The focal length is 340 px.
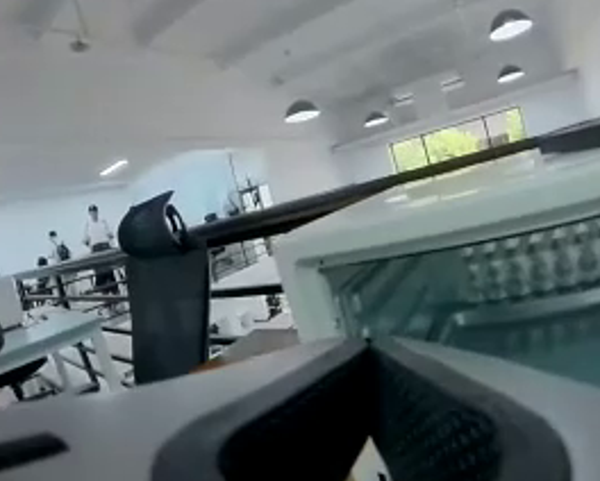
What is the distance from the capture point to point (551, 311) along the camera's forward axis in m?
0.35

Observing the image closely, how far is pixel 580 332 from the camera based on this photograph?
29.3 cm

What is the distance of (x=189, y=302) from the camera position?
927 millimetres

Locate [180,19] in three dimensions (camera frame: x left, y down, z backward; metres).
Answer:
(1.627, -2.698, -3.753)

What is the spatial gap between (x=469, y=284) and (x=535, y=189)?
303 mm

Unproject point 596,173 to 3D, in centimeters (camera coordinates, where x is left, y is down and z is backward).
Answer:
(-14.3, -2.7, -12.6)

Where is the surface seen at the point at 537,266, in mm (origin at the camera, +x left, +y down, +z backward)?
(-289, 44, -365)

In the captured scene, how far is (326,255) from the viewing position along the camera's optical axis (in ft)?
0.74

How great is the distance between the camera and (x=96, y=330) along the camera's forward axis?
1.53 metres

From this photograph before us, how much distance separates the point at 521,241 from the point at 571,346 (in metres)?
0.14

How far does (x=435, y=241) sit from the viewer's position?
0.18 metres

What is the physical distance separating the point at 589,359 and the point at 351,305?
23.9cm

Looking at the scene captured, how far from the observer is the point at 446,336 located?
0.40 m

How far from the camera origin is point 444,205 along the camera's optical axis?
0.577ft

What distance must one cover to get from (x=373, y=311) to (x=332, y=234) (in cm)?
10.2

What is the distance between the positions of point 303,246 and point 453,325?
286mm

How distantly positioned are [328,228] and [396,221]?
5.1cm

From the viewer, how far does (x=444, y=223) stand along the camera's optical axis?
0.18m
